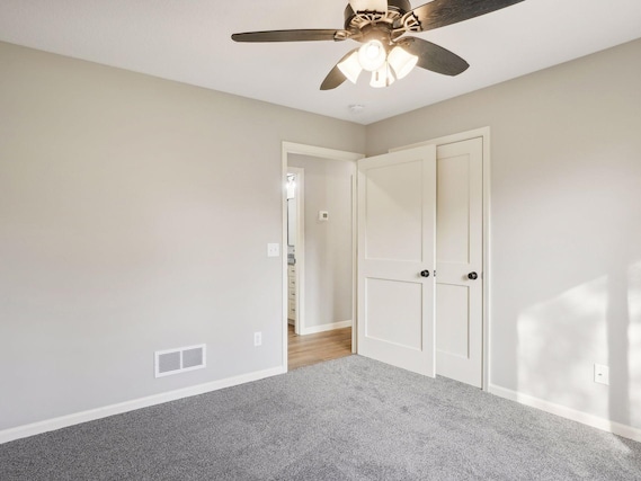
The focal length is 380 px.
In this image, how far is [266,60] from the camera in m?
2.59

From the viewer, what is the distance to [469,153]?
3.26m

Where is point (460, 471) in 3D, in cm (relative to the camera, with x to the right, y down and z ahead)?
(74, 123, 207)

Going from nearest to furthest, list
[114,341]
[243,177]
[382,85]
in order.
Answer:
1. [382,85]
2. [114,341]
3. [243,177]

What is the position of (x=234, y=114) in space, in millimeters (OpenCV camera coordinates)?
(-729, -1070, 3236)

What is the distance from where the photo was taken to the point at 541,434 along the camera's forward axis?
2.48 meters

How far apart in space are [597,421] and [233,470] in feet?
7.63

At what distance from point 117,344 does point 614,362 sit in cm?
329

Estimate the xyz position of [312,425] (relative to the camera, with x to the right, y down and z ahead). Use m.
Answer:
(-0.05, 1.22, 2.55)

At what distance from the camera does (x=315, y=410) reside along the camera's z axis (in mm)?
2766

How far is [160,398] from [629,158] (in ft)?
11.7

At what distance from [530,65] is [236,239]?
100 inches

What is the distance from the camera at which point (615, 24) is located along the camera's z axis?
222 centimetres

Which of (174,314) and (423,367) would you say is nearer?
(174,314)

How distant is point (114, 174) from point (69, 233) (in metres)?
0.50

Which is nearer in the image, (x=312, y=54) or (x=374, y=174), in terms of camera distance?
(x=312, y=54)

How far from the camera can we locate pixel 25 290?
234 cm

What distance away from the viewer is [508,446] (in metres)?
2.33

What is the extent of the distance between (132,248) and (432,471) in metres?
2.36

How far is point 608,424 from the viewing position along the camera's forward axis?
2.53 metres

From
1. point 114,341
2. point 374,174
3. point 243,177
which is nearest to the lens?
point 114,341

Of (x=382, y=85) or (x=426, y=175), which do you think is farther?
(x=426, y=175)

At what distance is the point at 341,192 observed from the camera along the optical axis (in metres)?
5.32
